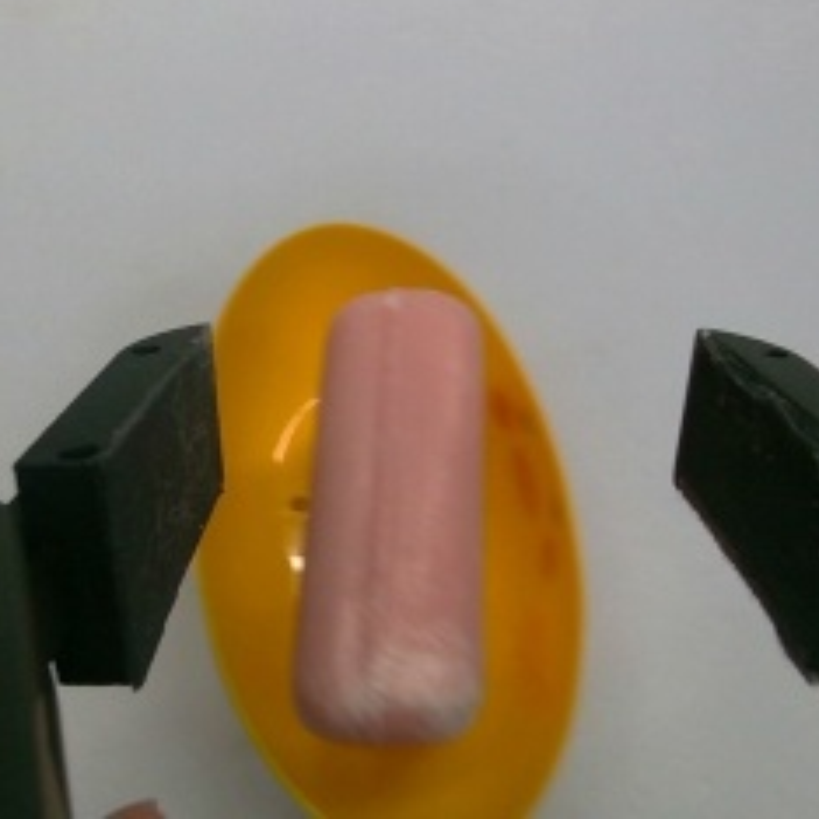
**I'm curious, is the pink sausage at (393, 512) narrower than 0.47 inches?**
No.

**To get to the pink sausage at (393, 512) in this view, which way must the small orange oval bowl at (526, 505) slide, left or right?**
left

